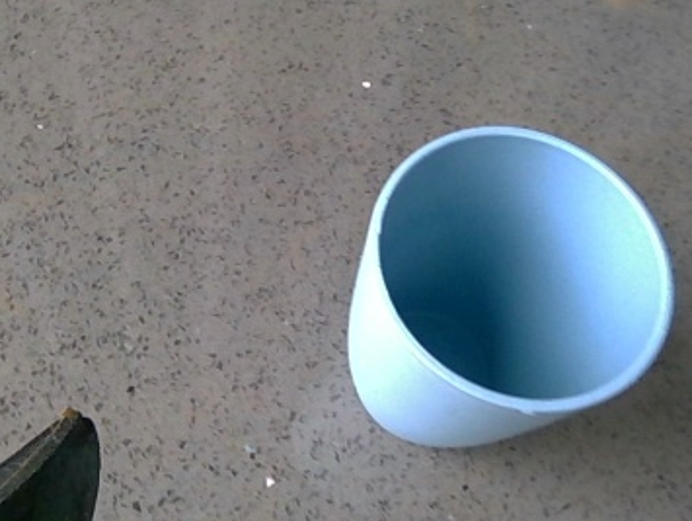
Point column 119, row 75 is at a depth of 32.8 cm.
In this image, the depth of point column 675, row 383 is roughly 30.0 cm.
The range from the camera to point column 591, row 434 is 28.5 cm.
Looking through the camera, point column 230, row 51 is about 34.3 cm away.
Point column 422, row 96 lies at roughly 34.7 cm from the camera.
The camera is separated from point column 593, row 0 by 39.3 cm.
